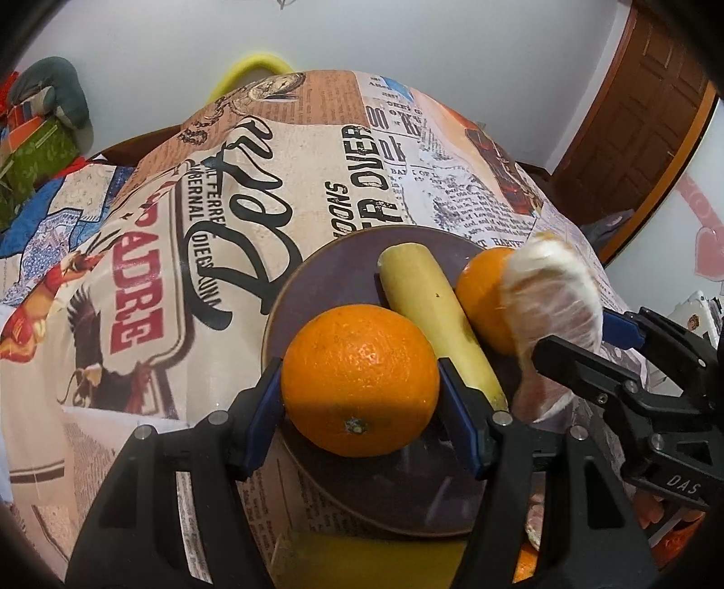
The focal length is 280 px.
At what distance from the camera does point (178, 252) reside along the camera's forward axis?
0.17 meters

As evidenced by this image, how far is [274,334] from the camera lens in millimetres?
133

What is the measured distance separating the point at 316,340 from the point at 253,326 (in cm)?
6.8

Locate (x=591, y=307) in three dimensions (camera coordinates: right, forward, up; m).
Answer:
(0.097, 0.089, -0.007)

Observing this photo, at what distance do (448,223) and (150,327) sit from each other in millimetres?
258

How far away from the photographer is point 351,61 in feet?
3.08

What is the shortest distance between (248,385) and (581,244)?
15.73 inches

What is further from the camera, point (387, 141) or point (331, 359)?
point (387, 141)

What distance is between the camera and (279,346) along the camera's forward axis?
13.1 centimetres

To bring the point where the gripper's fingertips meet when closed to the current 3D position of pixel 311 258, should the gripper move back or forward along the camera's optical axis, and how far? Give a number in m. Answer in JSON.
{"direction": "forward", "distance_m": 0.034}

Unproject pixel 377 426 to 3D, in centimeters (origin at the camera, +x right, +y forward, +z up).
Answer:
(0.5, 8.7, -4.5)

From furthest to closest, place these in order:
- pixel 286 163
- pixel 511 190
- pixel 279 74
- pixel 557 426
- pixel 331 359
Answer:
pixel 279 74
pixel 511 190
pixel 286 163
pixel 557 426
pixel 331 359

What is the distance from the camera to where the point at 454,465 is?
117 millimetres

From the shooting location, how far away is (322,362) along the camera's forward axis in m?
0.09

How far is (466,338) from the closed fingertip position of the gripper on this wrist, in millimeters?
54

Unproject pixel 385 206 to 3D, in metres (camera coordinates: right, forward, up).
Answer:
(0.021, 0.255, 0.081)

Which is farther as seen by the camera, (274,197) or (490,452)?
(274,197)

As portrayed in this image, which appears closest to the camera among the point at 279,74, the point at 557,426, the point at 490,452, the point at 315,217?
the point at 490,452

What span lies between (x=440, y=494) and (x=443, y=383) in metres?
0.07

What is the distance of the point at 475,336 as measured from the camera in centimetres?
13.8

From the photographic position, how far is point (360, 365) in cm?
8.7

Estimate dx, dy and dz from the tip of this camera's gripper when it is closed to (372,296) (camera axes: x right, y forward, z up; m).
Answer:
(0.006, 0.036, 0.033)

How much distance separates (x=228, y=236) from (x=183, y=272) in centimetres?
4.7

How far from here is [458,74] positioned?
1070 millimetres

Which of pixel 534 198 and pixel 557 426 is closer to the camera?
pixel 557 426

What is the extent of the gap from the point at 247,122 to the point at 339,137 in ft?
0.38

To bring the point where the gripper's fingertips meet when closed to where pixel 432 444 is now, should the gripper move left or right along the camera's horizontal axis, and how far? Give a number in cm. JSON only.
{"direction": "right", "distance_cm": 3.5}
